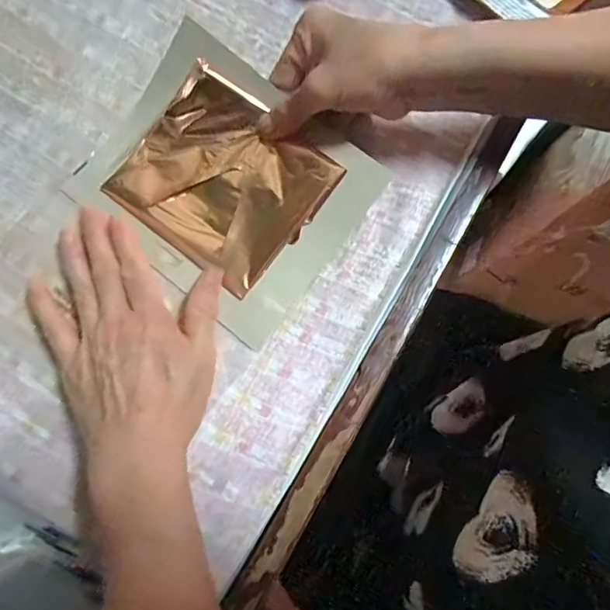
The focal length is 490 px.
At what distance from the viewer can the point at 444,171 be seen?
1.281 feet

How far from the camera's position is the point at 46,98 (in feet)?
1.296

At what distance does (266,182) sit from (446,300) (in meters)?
0.257

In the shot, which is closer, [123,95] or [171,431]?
[171,431]

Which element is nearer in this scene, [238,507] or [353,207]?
[238,507]

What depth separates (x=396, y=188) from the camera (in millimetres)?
383

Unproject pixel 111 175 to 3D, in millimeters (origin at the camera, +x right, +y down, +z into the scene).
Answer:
(-149, -100, 380)

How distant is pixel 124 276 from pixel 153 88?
149mm

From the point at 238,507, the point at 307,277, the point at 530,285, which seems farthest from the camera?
the point at 530,285

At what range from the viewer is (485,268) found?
3.032ft

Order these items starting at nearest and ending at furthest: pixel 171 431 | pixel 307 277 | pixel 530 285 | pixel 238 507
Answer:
pixel 171 431
pixel 238 507
pixel 307 277
pixel 530 285

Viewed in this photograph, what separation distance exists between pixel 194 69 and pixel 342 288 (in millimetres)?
196

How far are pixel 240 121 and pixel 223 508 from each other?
276mm

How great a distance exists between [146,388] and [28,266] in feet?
0.460

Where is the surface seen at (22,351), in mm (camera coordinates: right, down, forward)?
(-199, 33, 348)

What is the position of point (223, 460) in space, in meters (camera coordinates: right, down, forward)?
(-0.055, 0.105, 0.334)

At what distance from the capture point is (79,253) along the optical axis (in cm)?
35.5

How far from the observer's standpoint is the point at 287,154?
0.370m

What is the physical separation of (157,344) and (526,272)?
2.356 feet

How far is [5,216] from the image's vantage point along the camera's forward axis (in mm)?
372

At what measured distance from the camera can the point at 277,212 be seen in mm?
370

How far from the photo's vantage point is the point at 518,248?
0.828 metres
